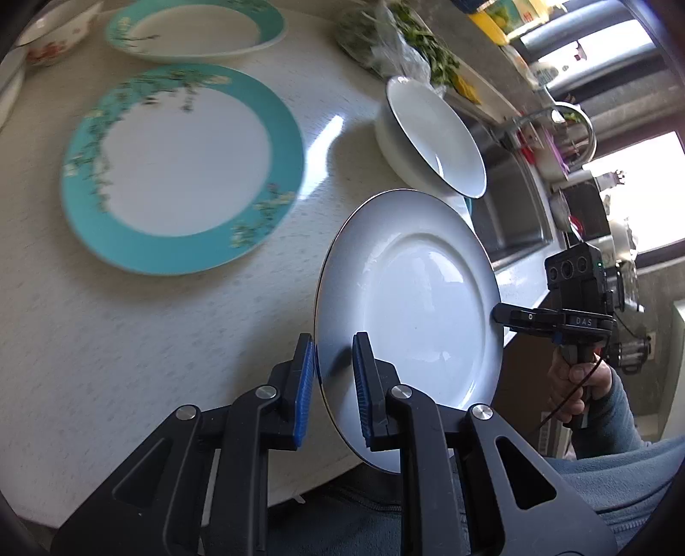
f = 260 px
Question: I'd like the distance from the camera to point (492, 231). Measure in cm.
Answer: Roughly 107.2 cm.

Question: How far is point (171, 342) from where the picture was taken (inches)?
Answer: Depth: 6.6 in.

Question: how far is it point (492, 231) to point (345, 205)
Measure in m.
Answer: Roughly 1.092 m.

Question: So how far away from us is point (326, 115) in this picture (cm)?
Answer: Point (326, 115) sits about 27.8 cm away.

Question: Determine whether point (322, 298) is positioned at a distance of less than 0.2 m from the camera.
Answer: Yes

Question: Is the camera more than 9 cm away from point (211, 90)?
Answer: Yes

